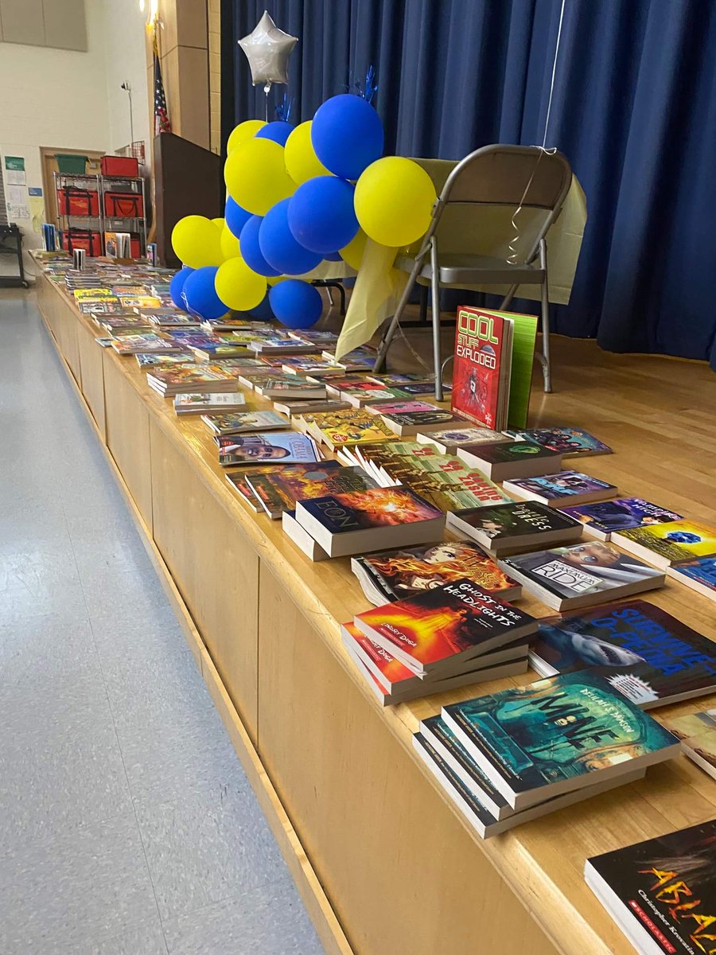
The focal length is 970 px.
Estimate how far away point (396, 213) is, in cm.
277.3
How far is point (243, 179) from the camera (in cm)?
336.8
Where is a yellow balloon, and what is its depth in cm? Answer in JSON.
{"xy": [394, 200], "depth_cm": 274.6}
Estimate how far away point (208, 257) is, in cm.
404.4
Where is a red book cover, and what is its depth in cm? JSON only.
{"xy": [477, 364], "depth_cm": 253.0}
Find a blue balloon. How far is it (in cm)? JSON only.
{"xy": [347, 134], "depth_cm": 288.0}
